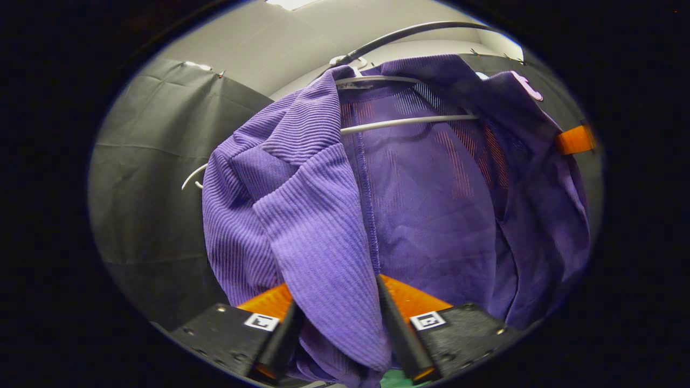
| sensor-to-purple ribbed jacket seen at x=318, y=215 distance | 0.104 m. |
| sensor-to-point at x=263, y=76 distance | 1.603 m. |
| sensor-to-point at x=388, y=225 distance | 0.164 m. |
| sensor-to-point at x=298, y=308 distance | 0.080 m. |
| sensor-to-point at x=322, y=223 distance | 0.100 m. |
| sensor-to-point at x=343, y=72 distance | 0.169 m. |
